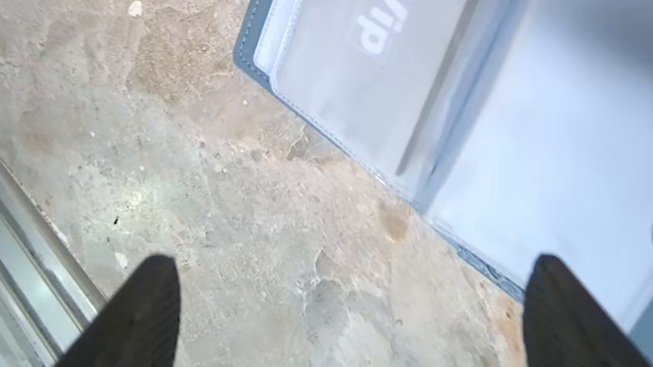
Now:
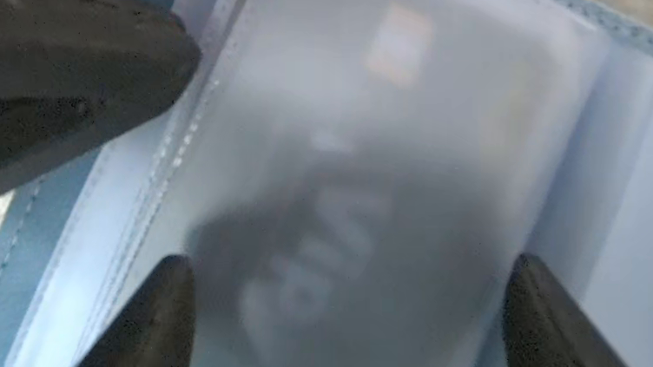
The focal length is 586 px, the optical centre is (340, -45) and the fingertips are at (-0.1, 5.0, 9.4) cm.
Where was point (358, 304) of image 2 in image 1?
[400, 46]
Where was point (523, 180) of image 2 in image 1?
out of view
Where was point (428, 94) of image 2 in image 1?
out of view
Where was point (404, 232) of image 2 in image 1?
[424, 7]
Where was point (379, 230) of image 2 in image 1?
[410, 6]
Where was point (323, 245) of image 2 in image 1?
[382, 12]
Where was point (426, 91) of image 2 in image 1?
out of view
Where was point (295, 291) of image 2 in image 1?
[369, 36]
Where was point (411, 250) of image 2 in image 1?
[428, 18]
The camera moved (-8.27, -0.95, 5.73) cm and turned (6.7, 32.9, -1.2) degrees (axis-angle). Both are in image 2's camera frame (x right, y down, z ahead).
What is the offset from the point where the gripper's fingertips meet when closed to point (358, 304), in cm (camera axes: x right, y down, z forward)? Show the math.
In image 1: (400, 46)
Lens distortion: small
Corrected for the turn = (400, 46) rotated by (-6.7, -32.9, 1.2) degrees = (34, 133)
Parallax in x = 34 − 358 = -324 px
Pixels from centre = 34 − 340 = -306 px
Depth = (focal length × move right − pixels from centre × move ahead) ÷ parallax = (586 × (-8.27) − (-306) × 5.73) ÷ (-324) = (-4846.22 − (-1753.38)) ÷ (-324) = -3092.84 ÷ (-324) = 9.5 cm
Right of the camera ≈ 0.3 cm
Down from the camera ≈ 5.3 cm
From the fingertips = (right, down, depth) − fingertips = (0.3, 5.3, 9.5) − (-0.1, 5.0, 9.4) = (0.4, 0.3, 0.1) cm
If I closed now, would that point be between the fingertips? yes
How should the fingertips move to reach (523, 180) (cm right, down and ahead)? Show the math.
In image 1: out of view, so can't triangulate
Depth ≈ 9.9 cm
Right of the camera ≈ 3.1 cm
Down from the camera ≈ 3.5 cm
From the fingertips = (right, down, depth) − fingertips = (3.1, 3.5, 9.9) − (-0.1, 5.0, 9.4) = (3.2, -1.5, 0.5) cm
If I closed now, would that point be between the fingertips? maybe
